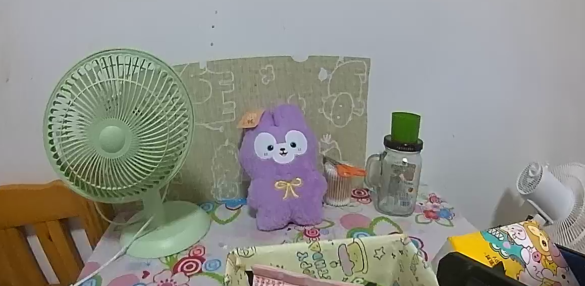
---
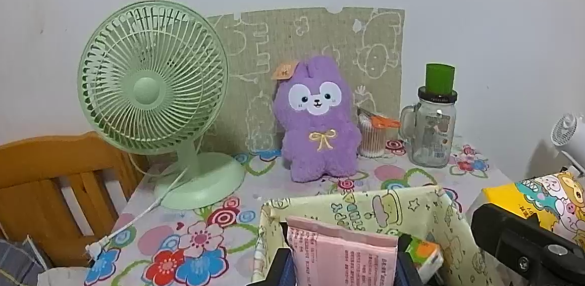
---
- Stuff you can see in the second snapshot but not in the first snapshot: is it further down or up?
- Down
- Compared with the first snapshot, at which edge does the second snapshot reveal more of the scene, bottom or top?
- Bottom
